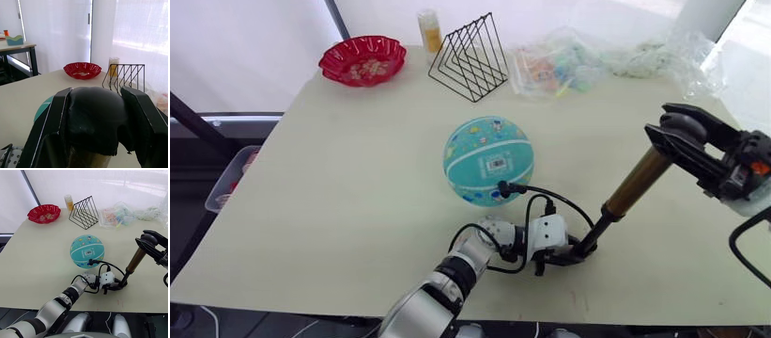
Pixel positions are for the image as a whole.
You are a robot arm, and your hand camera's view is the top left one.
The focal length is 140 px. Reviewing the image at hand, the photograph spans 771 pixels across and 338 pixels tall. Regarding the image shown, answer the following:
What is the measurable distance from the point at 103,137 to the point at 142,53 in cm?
86.6

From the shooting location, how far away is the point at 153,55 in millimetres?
780

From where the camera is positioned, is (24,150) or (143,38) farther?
(143,38)

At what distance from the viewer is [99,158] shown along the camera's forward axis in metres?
0.07

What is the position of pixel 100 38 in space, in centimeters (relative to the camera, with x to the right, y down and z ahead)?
(12.4, -34.5, 103.7)

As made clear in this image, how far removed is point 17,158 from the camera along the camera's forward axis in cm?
27.6

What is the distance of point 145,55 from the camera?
81.5 centimetres

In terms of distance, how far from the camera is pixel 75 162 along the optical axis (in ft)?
0.25

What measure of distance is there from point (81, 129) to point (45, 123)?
1.7cm

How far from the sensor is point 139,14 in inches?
30.66

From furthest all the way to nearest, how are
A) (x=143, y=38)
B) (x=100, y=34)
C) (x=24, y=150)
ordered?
(x=100, y=34)
(x=143, y=38)
(x=24, y=150)

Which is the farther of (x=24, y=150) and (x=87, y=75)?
(x=87, y=75)

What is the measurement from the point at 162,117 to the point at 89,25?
3.764 feet

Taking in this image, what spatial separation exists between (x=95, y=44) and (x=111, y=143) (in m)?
1.08

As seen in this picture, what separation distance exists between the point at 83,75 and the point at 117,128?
0.84 m

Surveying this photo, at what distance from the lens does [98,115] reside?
0.07 meters

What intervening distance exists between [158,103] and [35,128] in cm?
62.0

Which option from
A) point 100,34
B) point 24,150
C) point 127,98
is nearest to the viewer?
point 24,150

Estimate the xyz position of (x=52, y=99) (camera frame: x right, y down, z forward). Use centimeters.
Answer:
(-1.7, 0.9, 7.4)

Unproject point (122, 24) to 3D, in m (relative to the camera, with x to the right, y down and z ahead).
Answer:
(0.248, -0.382, 0.872)

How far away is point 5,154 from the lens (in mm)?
280

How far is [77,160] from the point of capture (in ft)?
0.24

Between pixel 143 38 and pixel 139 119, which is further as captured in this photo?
pixel 143 38
